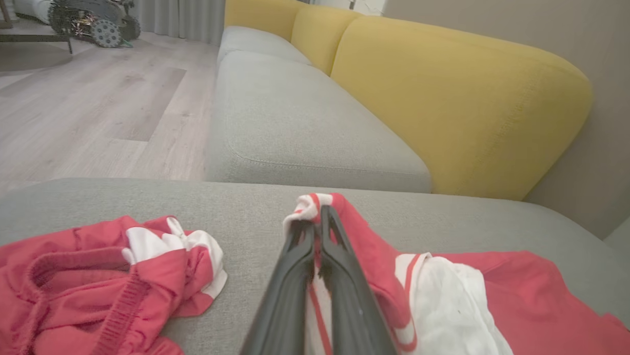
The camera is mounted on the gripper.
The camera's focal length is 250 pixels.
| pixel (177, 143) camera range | 1084 millimetres. |
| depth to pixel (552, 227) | 491 millimetres. |
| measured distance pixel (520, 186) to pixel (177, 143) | 1258 millimetres. |
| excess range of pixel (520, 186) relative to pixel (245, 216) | 407 millimetres. |
